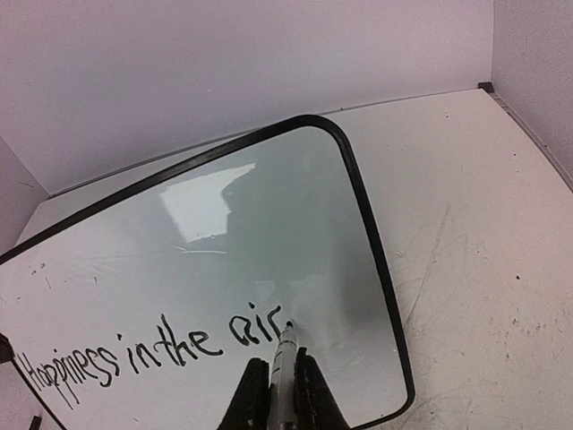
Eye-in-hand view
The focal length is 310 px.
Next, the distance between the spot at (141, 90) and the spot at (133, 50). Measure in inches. around 3.4in
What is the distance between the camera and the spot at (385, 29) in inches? around 16.9in
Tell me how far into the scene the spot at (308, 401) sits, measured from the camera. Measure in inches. around 2.6in
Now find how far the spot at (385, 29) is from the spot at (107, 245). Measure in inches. around 20.0in
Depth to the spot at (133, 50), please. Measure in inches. around 18.6in
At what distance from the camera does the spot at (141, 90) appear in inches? around 21.2in
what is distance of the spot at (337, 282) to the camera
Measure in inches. around 6.2in
